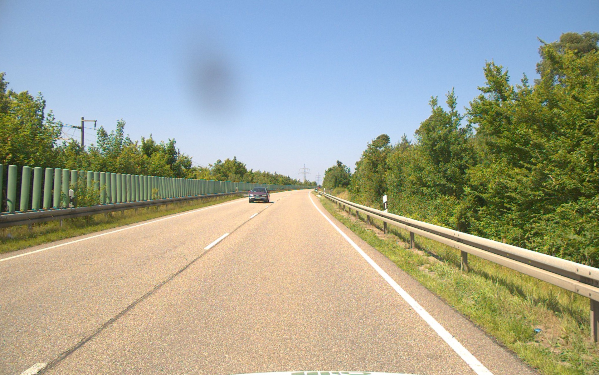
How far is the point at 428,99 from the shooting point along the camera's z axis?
21903 mm

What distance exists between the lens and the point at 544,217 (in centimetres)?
1252

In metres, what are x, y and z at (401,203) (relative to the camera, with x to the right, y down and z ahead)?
(5.42, 1.03, 27.98)

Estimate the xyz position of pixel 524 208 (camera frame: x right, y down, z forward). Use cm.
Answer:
(592, 61, 1356)

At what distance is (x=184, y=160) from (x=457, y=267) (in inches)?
2127

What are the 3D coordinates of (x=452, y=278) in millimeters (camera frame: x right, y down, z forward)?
(2497, 1512, 8515)

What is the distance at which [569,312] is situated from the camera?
5.85 metres

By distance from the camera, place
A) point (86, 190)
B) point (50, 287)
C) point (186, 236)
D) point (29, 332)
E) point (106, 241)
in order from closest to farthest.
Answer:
1. point (29, 332)
2. point (50, 287)
3. point (106, 241)
4. point (186, 236)
5. point (86, 190)

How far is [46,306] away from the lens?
6.30m

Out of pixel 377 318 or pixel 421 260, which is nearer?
pixel 377 318

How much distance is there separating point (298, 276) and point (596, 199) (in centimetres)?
628

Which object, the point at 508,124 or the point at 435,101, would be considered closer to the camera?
the point at 508,124

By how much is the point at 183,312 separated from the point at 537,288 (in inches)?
207

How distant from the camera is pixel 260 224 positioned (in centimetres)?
1980

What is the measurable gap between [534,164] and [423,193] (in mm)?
12405

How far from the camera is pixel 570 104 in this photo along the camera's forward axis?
1225 cm

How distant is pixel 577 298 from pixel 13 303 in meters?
6.98

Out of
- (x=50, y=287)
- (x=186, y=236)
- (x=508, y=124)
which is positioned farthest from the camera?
(x=508, y=124)

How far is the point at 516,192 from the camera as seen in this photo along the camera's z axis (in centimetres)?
1349

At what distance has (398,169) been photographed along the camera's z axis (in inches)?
1223

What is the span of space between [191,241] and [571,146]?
32.5ft

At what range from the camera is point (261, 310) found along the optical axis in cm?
617

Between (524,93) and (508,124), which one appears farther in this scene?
(508,124)
